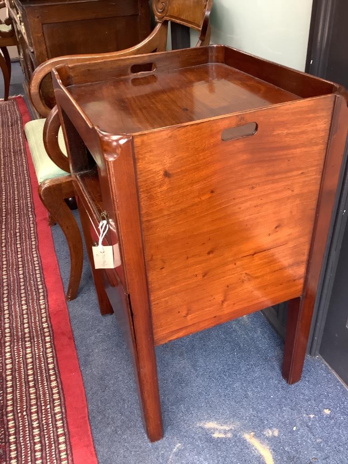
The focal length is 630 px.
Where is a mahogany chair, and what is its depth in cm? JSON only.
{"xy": [56, 187], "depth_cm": 172.4}
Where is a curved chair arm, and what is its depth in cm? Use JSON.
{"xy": [48, 65], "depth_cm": 175.4}
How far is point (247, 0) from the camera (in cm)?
157.5
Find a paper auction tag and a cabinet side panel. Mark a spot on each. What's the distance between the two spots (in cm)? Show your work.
Paper auction tag: pixel (105, 252), depth ~ 124.0 cm
Cabinet side panel: pixel (230, 212), depth ~ 120.5 cm
Gap across the image ~ 25.3 cm
Depth gap = 124.0 - 120.5 = 3.5 cm
Total distance = sqrt(gap across the image**2 + depth gap**2) = sqrt(25.3**2 + 3.5**2) = 25.5 cm
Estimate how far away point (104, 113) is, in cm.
126.2
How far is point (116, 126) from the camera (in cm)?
120.6
